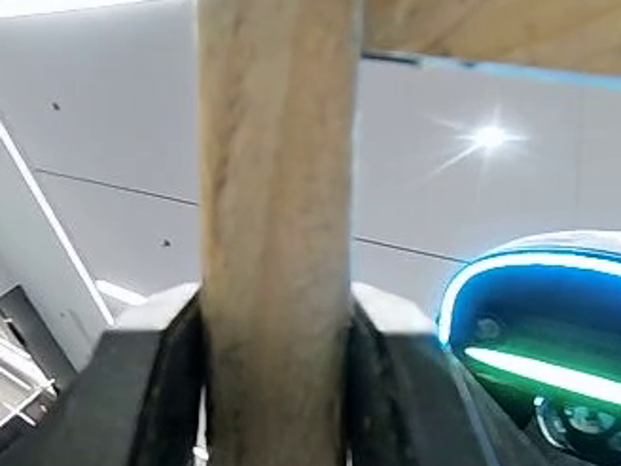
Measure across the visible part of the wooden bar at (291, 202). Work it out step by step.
Real size ≈ 2.1 cm
Opposite edges: (201, 202), (349, 202)
Size in pixels = 349 - 201 = 148 px
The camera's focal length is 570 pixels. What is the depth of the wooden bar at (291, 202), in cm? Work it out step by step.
Depth = focal length × real size / size in pixels = 570 × 2.1 / 148 = 8.1 cm
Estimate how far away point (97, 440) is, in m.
0.062
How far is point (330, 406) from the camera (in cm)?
8.5
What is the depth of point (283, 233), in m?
0.081
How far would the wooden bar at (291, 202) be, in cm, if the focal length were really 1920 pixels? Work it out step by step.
Depth = focal length × real size / size in pixels = 1920 × 2.1 / 148 = 27.2 cm
